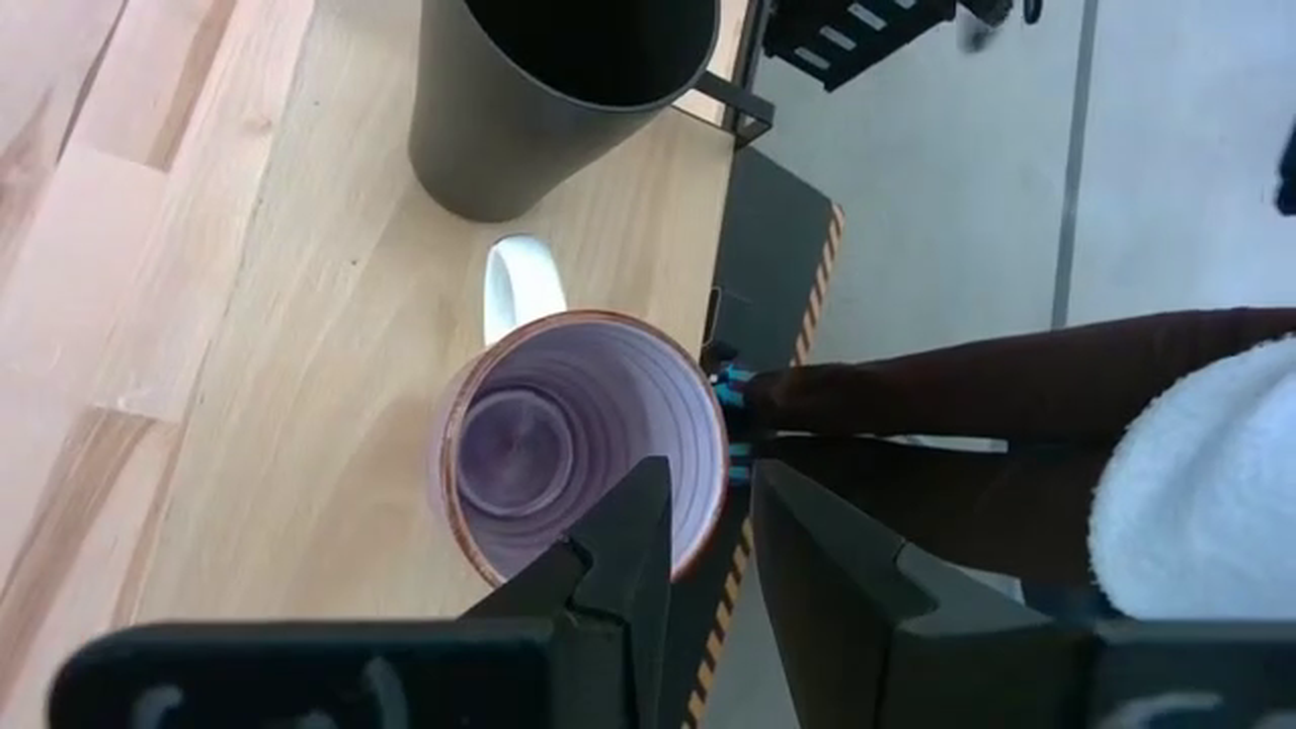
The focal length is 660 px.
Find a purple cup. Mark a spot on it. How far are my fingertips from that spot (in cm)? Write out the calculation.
Where the fingertips would meet: at (714, 486), depth ≈ 11.0 cm
Purple cup: at (582, 397), depth ≈ 26.2 cm
Forward = object depth - fingertip depth = 26.2 - 11.0 = 15.2 cm
Right of the fingertips ≈ -3.9 cm
Down from the fingertips ≈ -0.8 cm
Distance = √(forward² + right² + down²) = √(15.2² + (-3.9)² + (-0.8)²) = 15.7 cm
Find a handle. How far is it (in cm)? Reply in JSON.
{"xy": [523, 296], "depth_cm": 19.8}
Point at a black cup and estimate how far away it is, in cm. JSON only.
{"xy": [636, 43], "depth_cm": 20.8}
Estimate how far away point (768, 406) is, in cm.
129.9
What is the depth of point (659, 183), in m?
0.32
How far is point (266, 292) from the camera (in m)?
0.24
